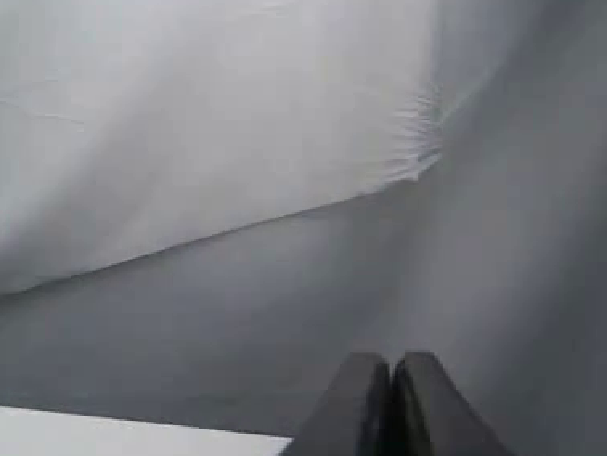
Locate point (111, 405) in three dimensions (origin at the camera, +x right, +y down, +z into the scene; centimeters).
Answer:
(-23.7, 22.1, 101.8)

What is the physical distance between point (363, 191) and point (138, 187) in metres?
0.26

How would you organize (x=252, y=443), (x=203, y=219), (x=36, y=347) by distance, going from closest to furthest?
1. (x=252, y=443)
2. (x=203, y=219)
3. (x=36, y=347)

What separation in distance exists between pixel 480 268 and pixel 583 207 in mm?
138

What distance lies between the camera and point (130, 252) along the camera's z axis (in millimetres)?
956

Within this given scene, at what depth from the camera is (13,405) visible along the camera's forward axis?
1.03 metres

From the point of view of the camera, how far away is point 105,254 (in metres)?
0.96

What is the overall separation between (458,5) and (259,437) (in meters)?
0.49

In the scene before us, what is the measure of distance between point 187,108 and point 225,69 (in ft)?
0.20

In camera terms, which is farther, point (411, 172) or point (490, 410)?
point (490, 410)

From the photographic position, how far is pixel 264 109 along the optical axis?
0.90 m

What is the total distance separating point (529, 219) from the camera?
90.1cm

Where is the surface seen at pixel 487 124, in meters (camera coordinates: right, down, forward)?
(0.208, -0.117, 0.880)

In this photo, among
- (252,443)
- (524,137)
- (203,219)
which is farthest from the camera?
(203,219)

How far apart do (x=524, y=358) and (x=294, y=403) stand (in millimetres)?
290

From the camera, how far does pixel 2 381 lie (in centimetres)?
102.4

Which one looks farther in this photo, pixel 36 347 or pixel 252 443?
pixel 36 347

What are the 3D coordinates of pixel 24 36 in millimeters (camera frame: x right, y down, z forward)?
(-299, -208, 895)

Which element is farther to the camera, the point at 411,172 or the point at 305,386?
the point at 305,386

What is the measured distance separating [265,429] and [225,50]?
46.9cm

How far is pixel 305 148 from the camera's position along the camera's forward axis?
2.966 feet

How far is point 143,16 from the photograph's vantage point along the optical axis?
88.0 cm

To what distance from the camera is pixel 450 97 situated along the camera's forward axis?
0.88m
